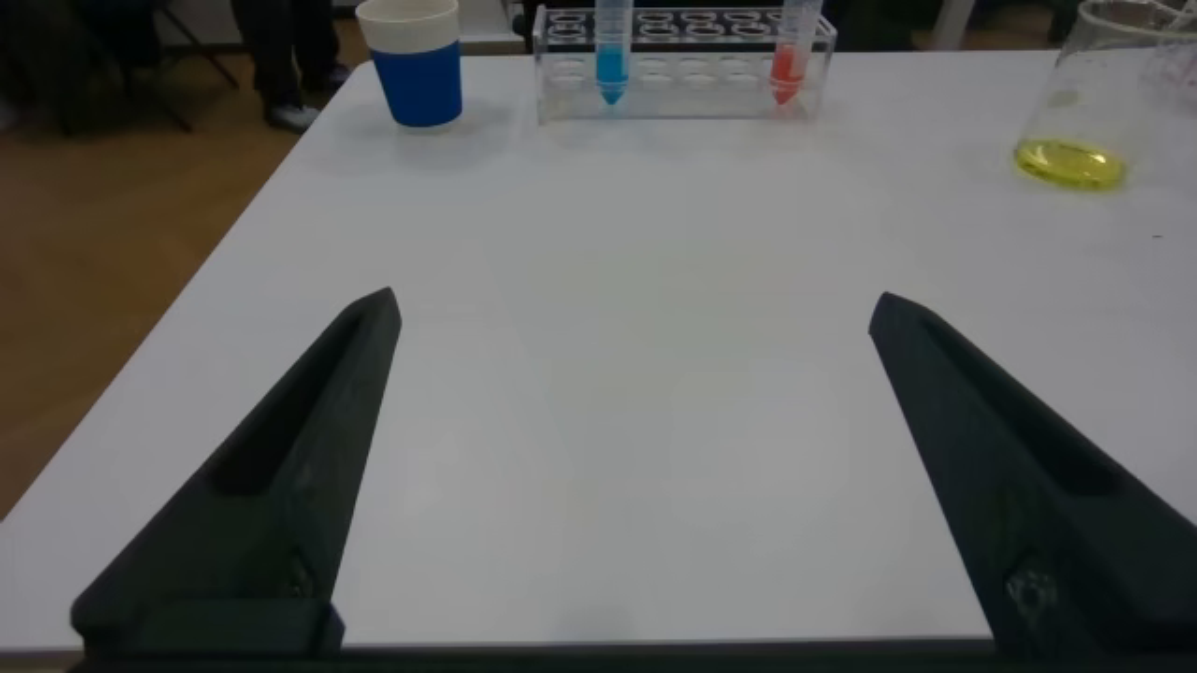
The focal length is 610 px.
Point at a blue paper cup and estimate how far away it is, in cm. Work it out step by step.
Position in the image: (408, 27)
Edges: (376, 64), (458, 61)
Span in the image = √((458 - 376)² + (64 - 61)²) = 82 px
True span ≈ 6.2 cm
Distance from the camera = focal length × true span / span in the image = 610 × 6.2 / 82 = 46.1 cm
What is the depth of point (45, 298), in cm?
148.3
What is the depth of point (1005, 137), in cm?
48.6
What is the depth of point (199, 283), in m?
0.36
